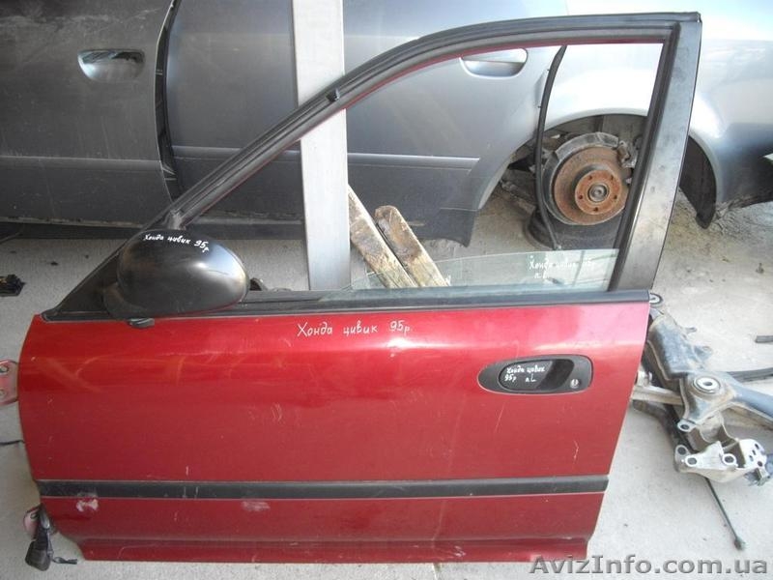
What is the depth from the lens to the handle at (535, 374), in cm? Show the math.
Opposite edges: (478, 377), (592, 373)
Physical size parallel to the image plane ≈ 19.6 cm
Apparent size = √((592 - 478)² + (377 - 373)²) = 114 px
Focal length ≈ 850 px
Distance = focal length · physical size / apparent size = 850 · 19.6 / 114 = 146.1 cm
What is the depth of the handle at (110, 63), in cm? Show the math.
Opposite edges: (78, 64), (144, 64)
Physical size parallel to the image plane ≈ 17.8 cm
Apparent size = 144 - 78 = 66 px
Distance = focal length · physical size / apparent size = 850 · 17.8 / 66 = 229.2 cm
